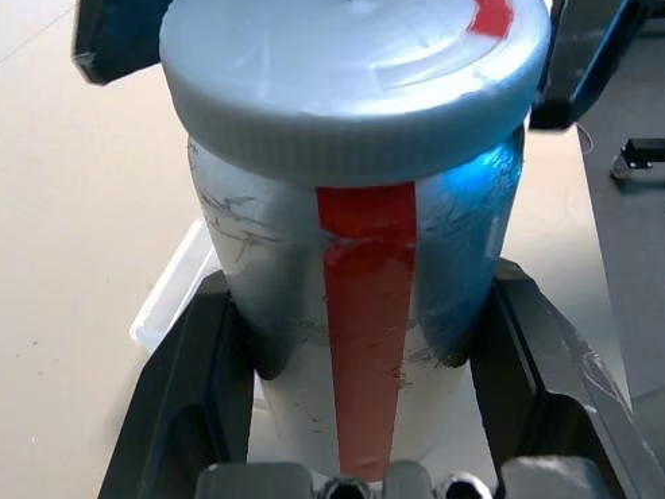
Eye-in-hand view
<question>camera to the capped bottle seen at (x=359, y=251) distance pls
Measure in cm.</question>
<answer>8 cm</answer>
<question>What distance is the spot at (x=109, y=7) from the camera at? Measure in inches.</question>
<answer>4 in</answer>
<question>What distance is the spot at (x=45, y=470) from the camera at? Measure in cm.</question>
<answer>24 cm</answer>
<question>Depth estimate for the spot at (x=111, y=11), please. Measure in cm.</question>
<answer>10 cm</answer>
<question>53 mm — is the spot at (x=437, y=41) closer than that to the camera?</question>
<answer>no</answer>
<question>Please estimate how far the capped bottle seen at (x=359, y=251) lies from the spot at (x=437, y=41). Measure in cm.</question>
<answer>3 cm</answer>
